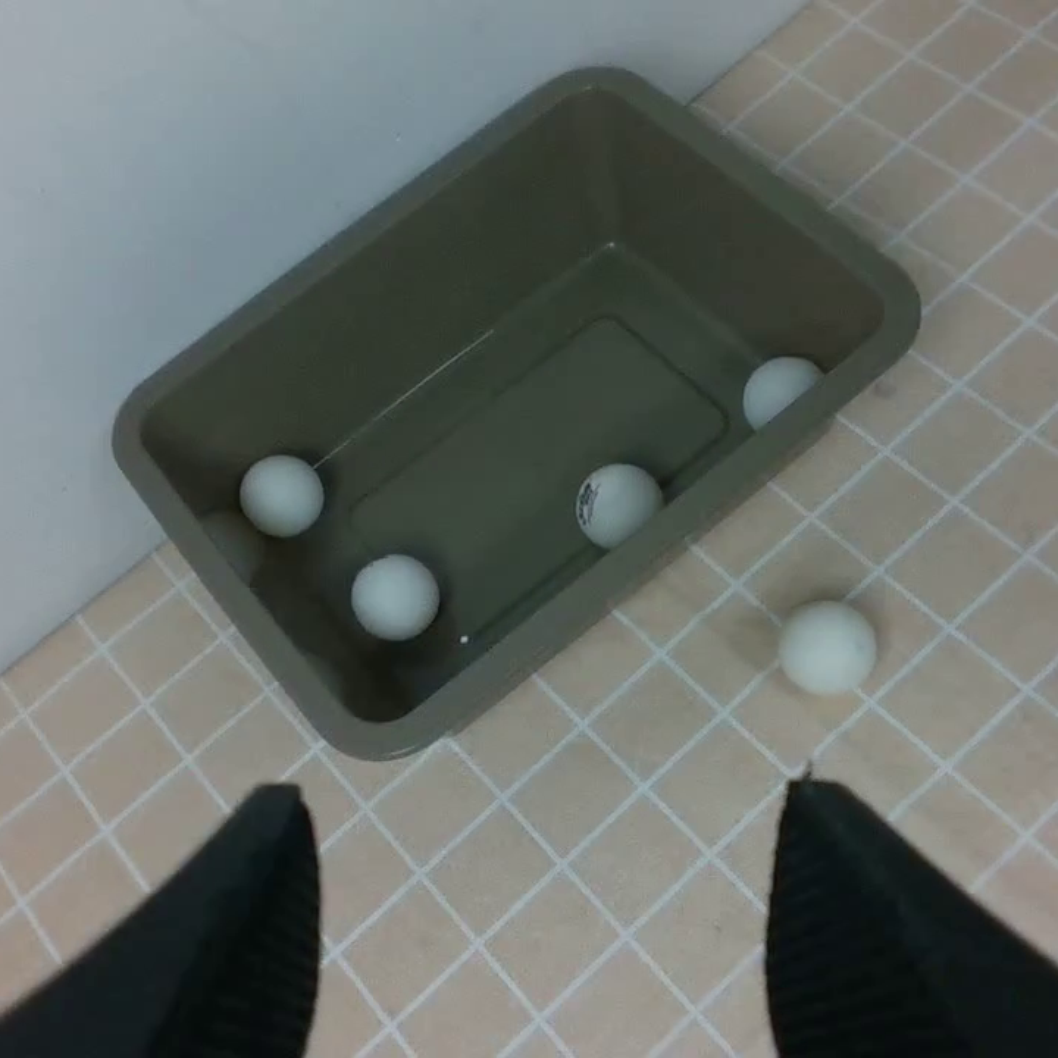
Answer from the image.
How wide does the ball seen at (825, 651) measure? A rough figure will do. Maybe 0.04 meters.
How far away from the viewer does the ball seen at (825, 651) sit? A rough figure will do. 0.54 meters.
